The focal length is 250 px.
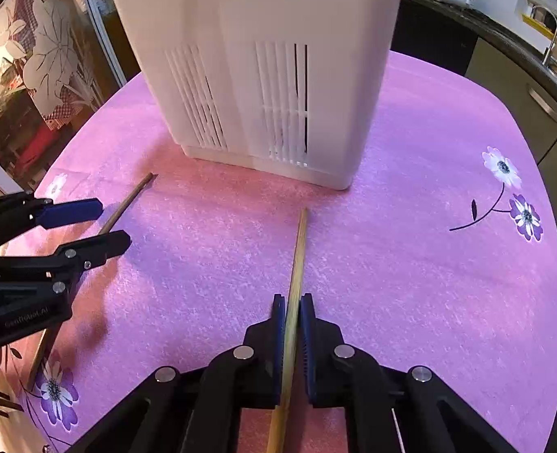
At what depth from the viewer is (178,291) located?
0.13 meters

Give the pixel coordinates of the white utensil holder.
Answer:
(257, 70)

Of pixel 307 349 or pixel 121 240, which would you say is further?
pixel 121 240

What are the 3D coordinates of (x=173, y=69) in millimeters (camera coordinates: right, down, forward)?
(-57, -86, 108)

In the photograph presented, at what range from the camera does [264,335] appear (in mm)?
87

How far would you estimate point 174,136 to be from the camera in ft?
0.54

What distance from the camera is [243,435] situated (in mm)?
93

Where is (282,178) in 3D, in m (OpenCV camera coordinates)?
(0.002, -0.032, 0.167)

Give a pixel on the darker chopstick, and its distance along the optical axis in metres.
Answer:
(128, 202), 0.169 metres

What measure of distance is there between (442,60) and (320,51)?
39.13 inches

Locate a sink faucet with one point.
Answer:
(548, 56)

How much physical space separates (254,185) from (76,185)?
0.628 ft

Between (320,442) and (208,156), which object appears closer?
(320,442)

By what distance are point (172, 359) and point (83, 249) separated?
0.269 ft

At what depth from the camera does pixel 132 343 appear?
119mm

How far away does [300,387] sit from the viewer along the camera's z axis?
10.5 cm

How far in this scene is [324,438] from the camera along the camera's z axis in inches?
3.55

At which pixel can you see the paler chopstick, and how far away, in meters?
(295, 269), 0.135 meters

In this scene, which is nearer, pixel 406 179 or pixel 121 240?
pixel 121 240

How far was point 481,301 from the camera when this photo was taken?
11.5cm

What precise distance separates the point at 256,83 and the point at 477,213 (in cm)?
17.5
